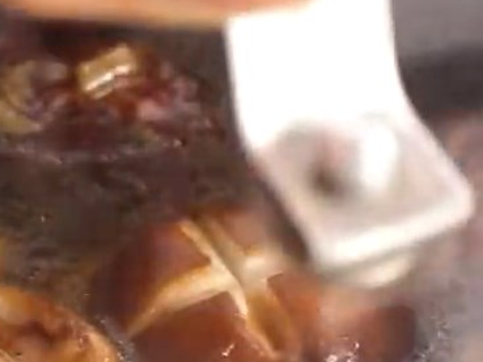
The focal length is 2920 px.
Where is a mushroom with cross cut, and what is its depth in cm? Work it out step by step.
Pixel: (246, 311)
Edges: (102, 269), (406, 358)
Span in pixels = sqrt((406 - 102)^2 + (358 - 269)^2) = 317 px
Real span: about 4.1 cm
Depth = focal length * real span / span in pixels = 2920 * 4.1 / 317 = 37.8 cm
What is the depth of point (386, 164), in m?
0.326
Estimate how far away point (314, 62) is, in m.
0.333
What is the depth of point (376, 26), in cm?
33.8
